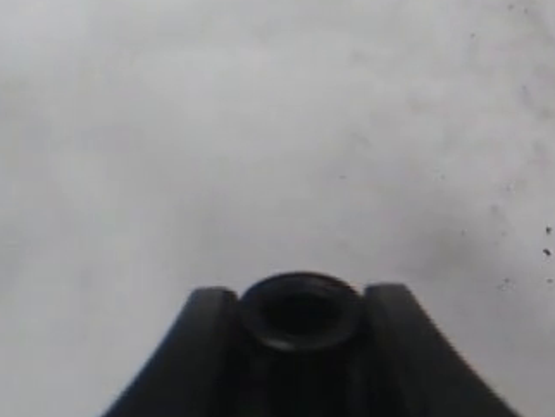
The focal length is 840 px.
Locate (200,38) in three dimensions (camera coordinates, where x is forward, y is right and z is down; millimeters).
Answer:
(324, -30, -66)

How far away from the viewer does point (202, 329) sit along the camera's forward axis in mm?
104

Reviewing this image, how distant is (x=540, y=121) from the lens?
11.00 inches

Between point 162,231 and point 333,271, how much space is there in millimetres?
60

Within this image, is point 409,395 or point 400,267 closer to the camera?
point 409,395

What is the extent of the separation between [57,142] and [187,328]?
0.221 m

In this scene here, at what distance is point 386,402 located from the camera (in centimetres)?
10.0

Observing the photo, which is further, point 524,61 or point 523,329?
point 524,61

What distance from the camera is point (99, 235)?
288 millimetres

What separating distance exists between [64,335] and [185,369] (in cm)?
18.7

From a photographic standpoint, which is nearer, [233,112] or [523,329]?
[523,329]

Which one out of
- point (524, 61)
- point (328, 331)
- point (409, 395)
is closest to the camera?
point (409, 395)

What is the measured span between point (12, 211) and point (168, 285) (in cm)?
6.7

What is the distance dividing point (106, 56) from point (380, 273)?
143mm

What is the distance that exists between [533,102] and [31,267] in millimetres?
177

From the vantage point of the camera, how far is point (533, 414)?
23.5cm

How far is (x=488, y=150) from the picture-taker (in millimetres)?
277

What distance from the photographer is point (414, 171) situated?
279 mm

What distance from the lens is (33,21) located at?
0.345 metres

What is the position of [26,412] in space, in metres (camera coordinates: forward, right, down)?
(0.261, -0.074, 0.060)

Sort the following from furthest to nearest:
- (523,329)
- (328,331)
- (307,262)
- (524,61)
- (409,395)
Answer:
(524,61)
(307,262)
(523,329)
(328,331)
(409,395)

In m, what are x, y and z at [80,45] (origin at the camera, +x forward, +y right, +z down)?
(0.334, -0.079, -0.065)

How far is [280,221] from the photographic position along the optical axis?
0.278 m
